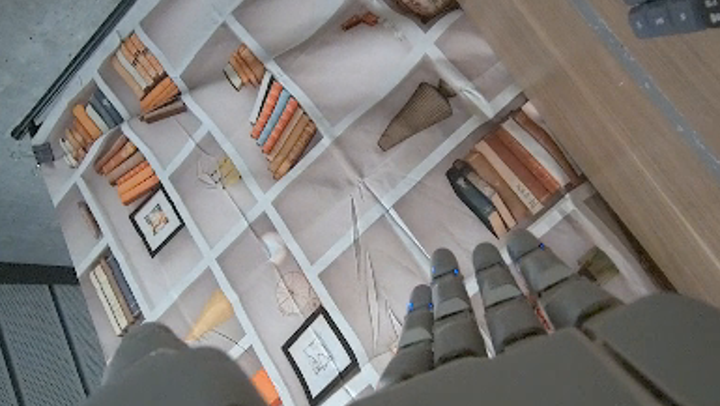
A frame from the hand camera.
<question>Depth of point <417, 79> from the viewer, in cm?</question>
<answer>67.1 centimeters</answer>
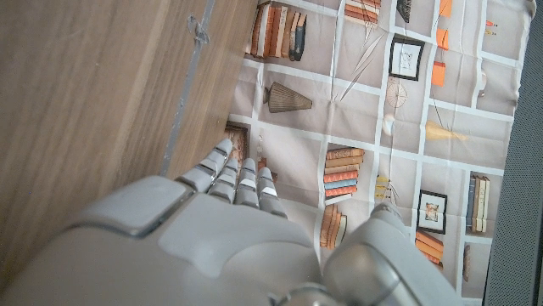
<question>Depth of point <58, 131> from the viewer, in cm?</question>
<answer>10.4 centimeters</answer>
